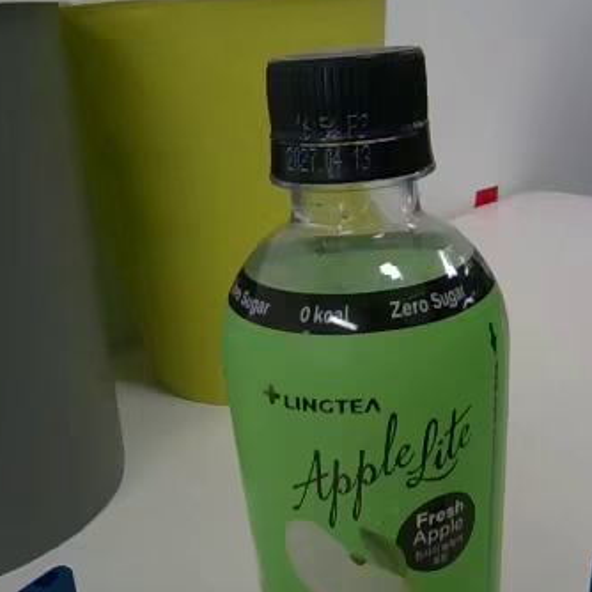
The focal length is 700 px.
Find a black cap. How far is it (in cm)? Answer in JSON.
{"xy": [358, 114], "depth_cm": 12.1}
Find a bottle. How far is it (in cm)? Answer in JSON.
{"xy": [367, 369], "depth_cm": 12.6}
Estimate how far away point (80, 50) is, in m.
0.333
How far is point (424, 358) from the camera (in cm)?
12.8
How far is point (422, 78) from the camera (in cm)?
12.5
